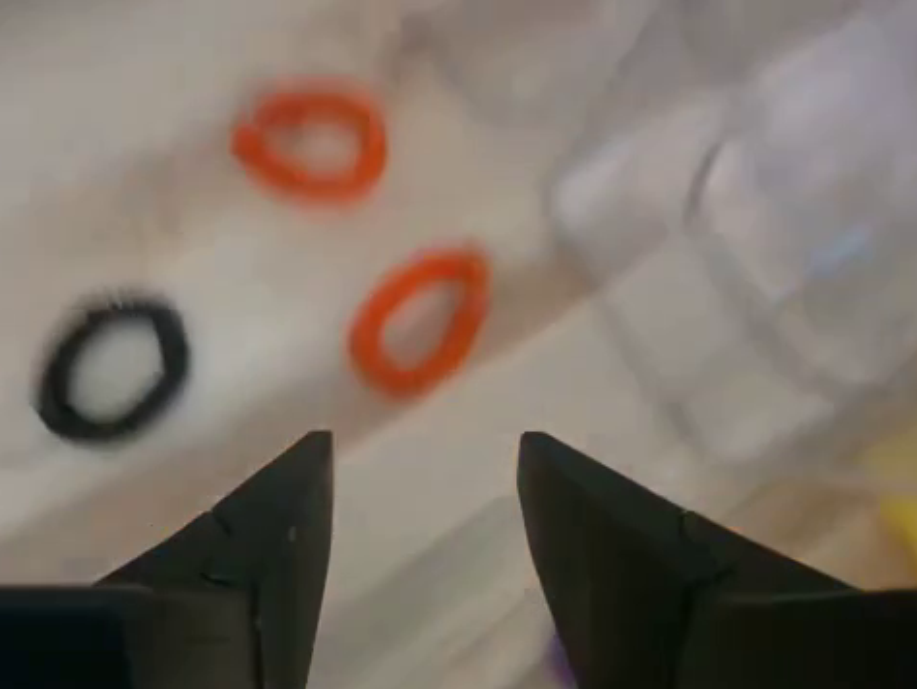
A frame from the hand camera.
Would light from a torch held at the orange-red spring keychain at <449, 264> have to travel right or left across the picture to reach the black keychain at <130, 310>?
left
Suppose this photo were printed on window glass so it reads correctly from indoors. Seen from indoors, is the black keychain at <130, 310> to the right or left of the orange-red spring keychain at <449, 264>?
left
